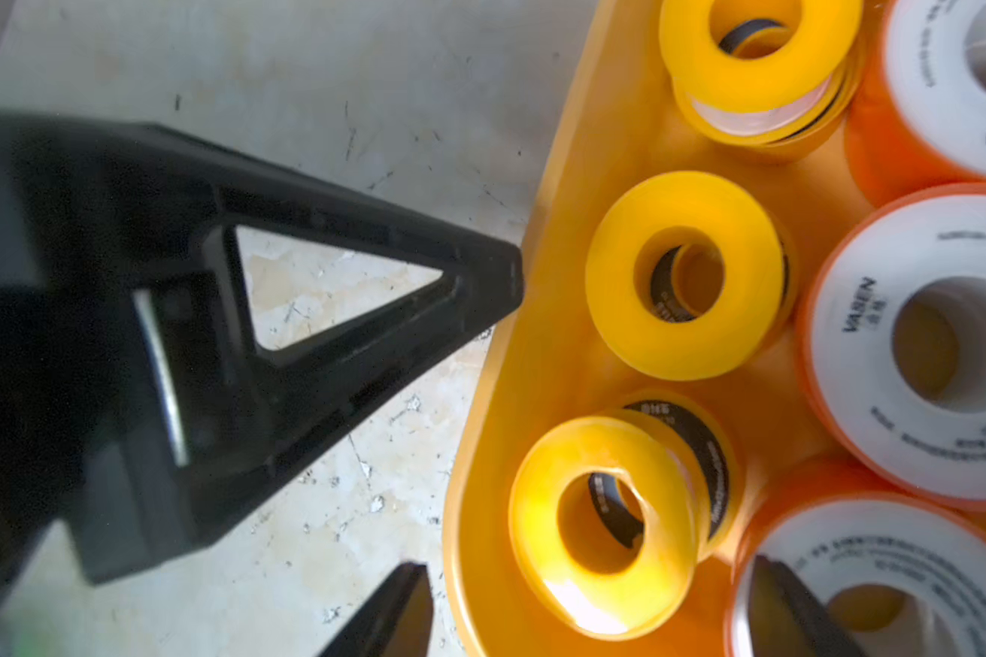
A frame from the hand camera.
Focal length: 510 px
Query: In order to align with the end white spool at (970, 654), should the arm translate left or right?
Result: right
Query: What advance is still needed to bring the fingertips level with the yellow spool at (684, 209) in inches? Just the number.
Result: 2.9
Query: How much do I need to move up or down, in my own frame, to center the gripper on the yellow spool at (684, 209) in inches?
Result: 1.8 up
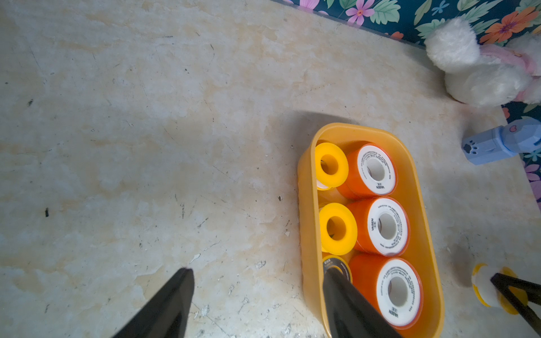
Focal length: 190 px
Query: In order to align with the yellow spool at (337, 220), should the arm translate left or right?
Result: right
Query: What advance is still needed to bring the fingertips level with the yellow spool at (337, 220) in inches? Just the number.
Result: 5.1
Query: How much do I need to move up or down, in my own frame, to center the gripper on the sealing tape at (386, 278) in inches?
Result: 4.6 down
